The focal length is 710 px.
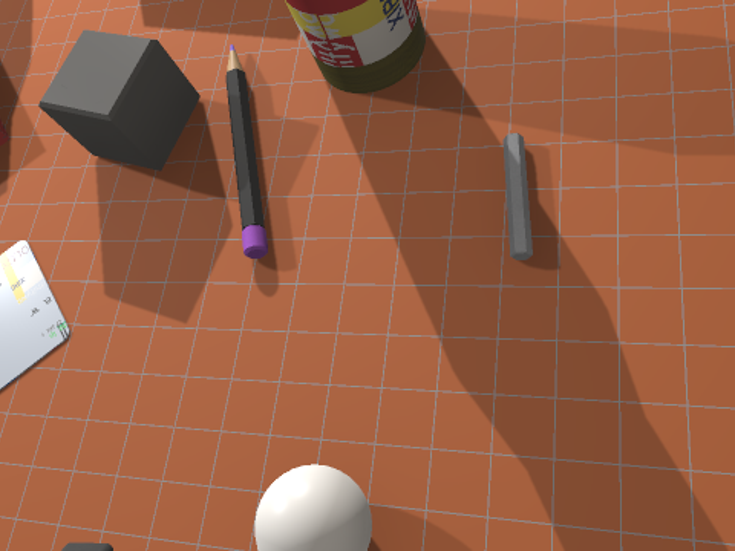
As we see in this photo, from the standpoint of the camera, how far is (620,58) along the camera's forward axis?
0.240m

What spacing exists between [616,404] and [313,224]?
0.377ft

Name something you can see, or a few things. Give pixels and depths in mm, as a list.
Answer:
- block [121,98]: 248 mm
- pencil [245,161]: 257 mm

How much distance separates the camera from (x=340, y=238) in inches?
9.52

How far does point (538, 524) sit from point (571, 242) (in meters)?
0.084

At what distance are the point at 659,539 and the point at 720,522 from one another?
0.051ft

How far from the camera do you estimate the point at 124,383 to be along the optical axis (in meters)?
0.242

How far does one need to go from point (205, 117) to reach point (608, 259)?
0.164 m

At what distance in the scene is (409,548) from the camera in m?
0.195

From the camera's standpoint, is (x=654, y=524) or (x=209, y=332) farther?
(x=209, y=332)

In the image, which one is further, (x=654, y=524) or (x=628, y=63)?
(x=628, y=63)

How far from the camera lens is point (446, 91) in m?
0.255

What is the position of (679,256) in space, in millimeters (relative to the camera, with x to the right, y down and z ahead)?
(91, -6, 208)

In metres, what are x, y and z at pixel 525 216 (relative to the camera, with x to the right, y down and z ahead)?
(0.049, -0.018, 0.221)

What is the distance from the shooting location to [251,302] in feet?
0.791

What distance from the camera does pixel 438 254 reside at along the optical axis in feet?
0.752

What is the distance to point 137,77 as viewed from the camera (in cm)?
25.2
